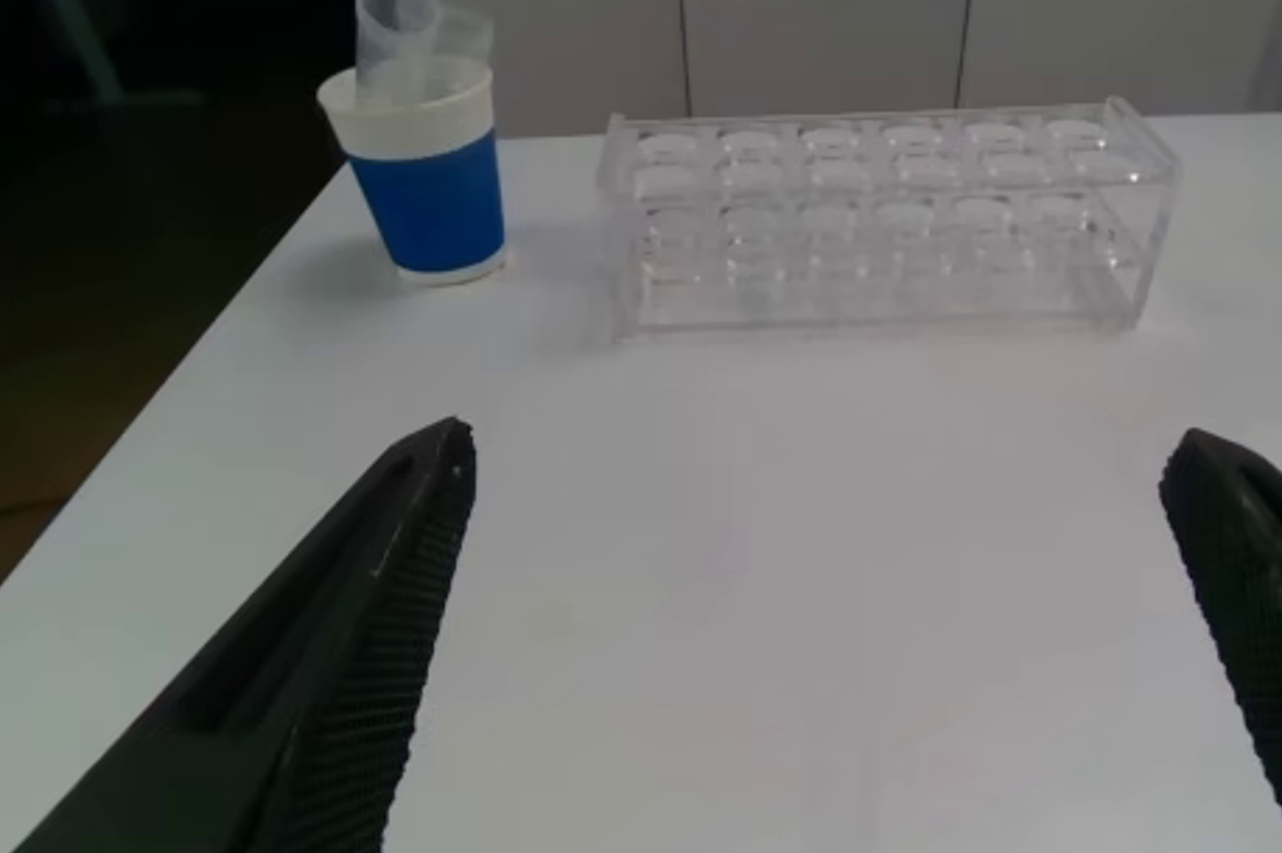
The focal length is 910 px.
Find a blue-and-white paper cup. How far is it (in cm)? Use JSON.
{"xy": [418, 149], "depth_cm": 40.2}
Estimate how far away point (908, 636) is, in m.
0.28
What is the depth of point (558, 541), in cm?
31.8
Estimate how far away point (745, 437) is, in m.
0.35
